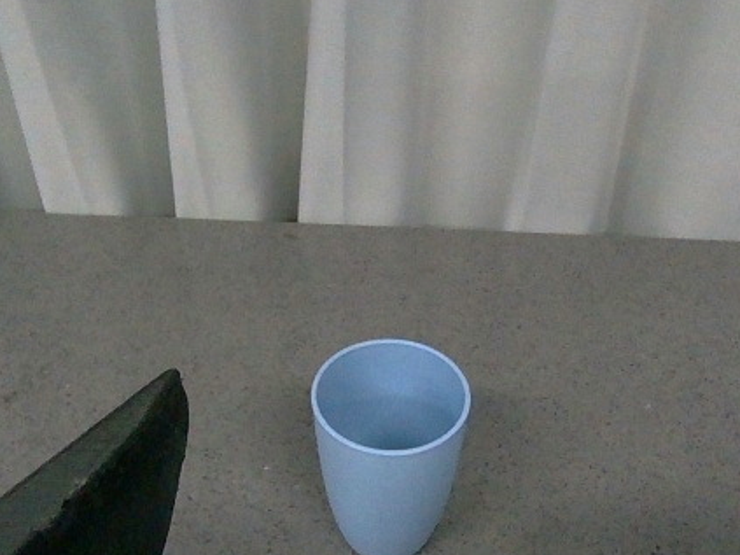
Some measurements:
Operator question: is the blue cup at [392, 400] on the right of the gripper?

No.

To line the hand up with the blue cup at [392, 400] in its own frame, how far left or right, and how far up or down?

Left: 1.6 centimetres / down: 20.1 centimetres.

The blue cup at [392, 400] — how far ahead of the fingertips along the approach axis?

Approximately 22.1 centimetres.

